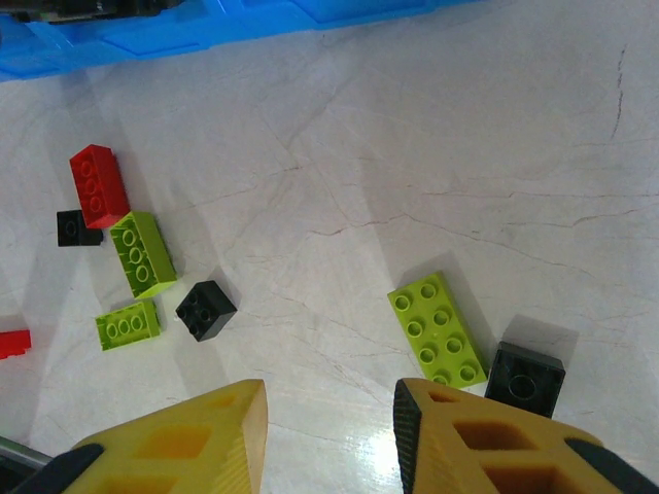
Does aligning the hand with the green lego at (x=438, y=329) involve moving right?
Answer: Yes
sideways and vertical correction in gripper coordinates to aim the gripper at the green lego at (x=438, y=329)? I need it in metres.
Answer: You'd move 0.061 metres right and 0.067 metres down.
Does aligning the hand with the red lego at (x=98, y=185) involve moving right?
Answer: No
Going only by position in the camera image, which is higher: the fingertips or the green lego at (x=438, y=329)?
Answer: The green lego at (x=438, y=329) is higher in the camera image.
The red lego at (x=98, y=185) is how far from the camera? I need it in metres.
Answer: Looks like 0.339 metres.
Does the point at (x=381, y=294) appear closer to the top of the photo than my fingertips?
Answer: Yes.
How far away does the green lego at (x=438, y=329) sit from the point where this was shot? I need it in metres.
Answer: Looks like 0.225 metres.
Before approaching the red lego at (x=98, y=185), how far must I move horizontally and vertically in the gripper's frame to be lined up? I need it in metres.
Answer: It's 0.194 metres left and 0.030 metres down in the gripper's frame.
